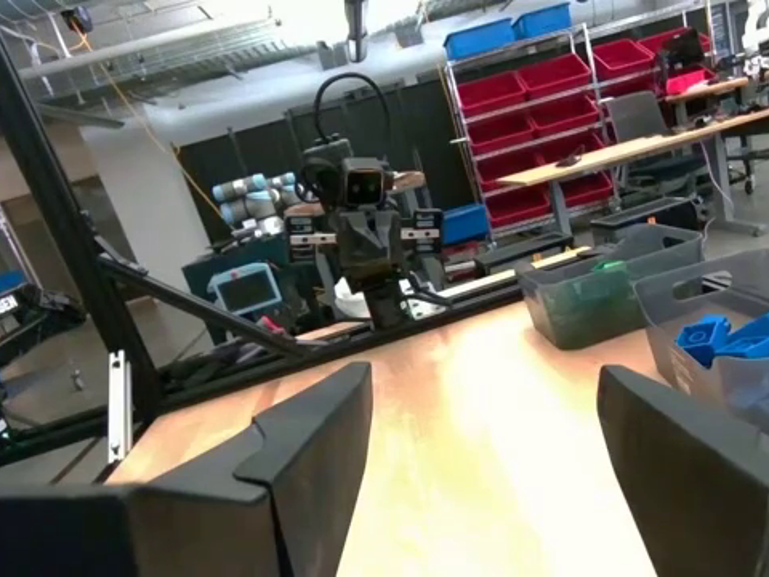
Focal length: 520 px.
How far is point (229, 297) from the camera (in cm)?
272.9
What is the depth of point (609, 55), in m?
4.524
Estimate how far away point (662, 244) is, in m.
0.670
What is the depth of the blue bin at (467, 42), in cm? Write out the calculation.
True size ~ 58.6 cm
Edge pixels: (445, 49), (511, 30)
Size in the image = sqrt((511 - 445)**2 + (49 - 30)**2) = 69 px
Distance from the camera = focal length * true size / size in the image = 520 * 58.6 / 69 = 441.6 cm
